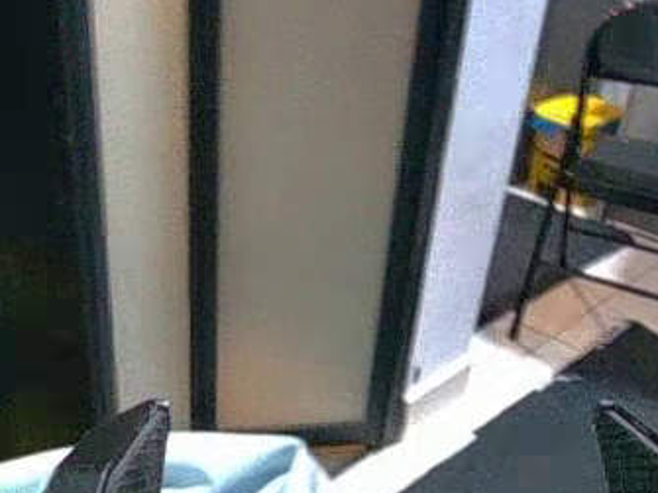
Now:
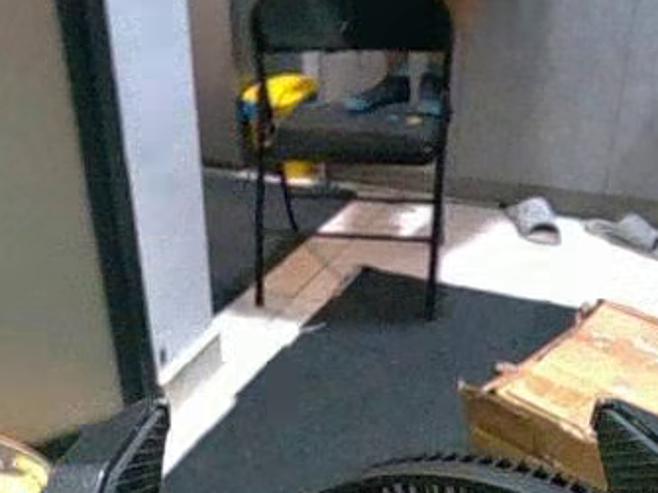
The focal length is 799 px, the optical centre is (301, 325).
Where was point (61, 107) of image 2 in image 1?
[395, 105]
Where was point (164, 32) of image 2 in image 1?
[514, 44]
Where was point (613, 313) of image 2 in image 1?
out of view
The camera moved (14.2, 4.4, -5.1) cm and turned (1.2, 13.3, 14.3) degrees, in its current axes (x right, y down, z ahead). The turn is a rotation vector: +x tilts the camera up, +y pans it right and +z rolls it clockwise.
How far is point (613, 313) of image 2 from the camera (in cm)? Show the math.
In image 1: out of view, so can't triangulate
Depth ≈ 127.9 cm
